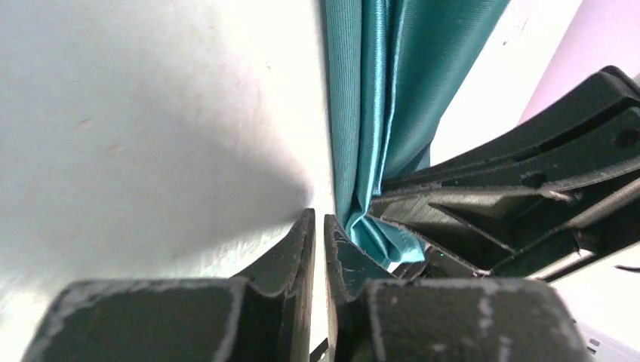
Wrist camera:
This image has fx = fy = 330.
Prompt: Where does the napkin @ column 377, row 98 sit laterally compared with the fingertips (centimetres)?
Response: 2.3cm to the right

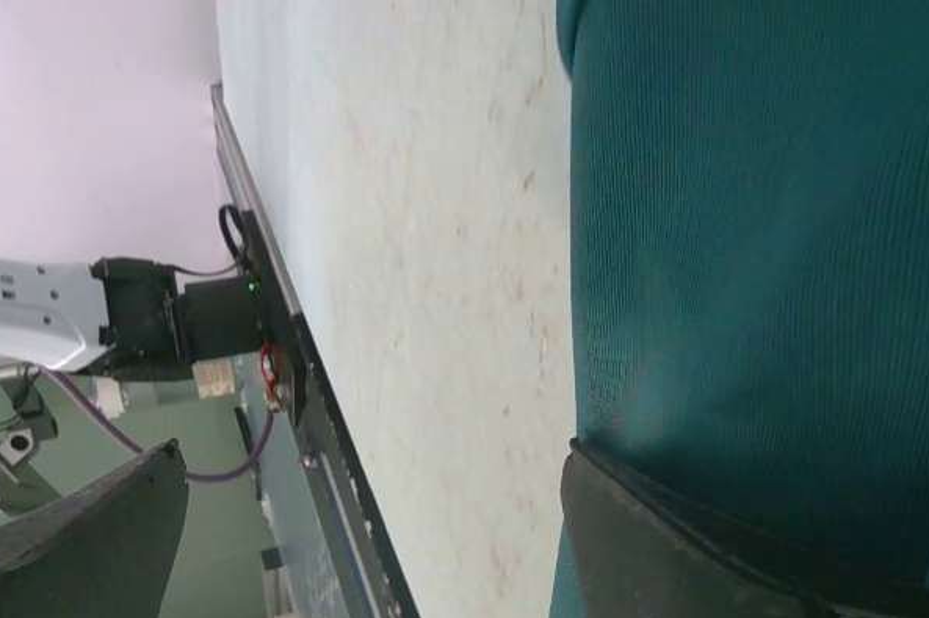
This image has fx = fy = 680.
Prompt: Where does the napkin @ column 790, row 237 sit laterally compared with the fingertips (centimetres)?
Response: 5.7cm to the right

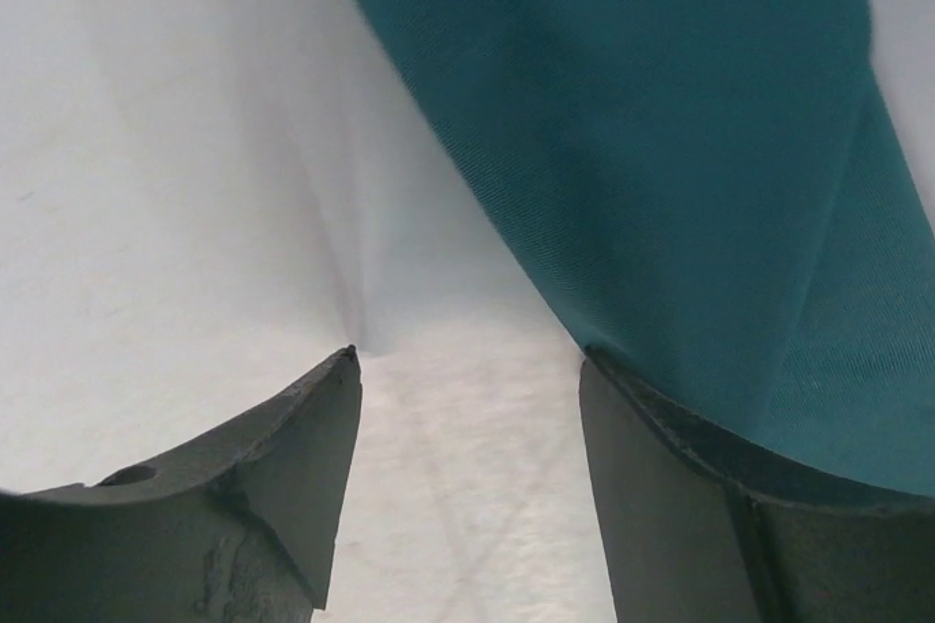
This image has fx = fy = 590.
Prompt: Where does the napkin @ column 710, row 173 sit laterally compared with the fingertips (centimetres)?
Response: 5.2cm to the right

